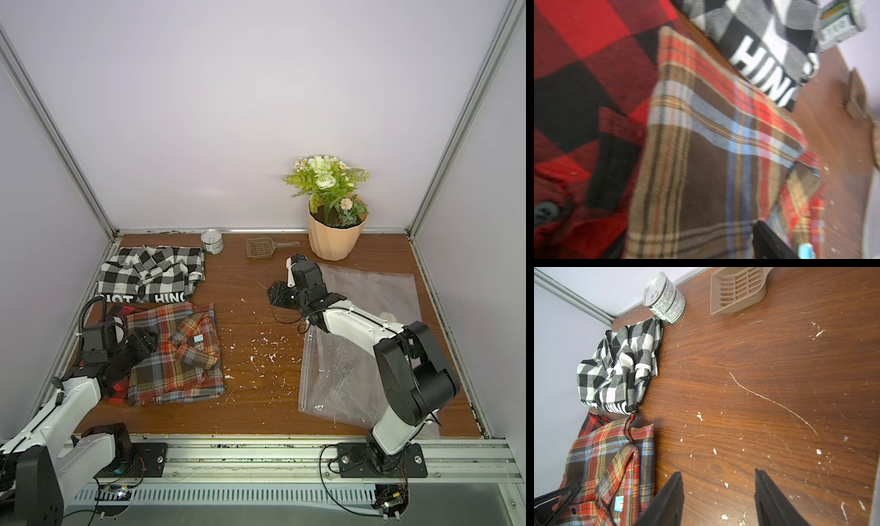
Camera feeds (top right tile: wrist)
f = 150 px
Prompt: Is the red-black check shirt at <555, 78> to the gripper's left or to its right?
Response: left

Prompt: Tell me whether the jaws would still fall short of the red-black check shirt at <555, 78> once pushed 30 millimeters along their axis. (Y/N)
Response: N

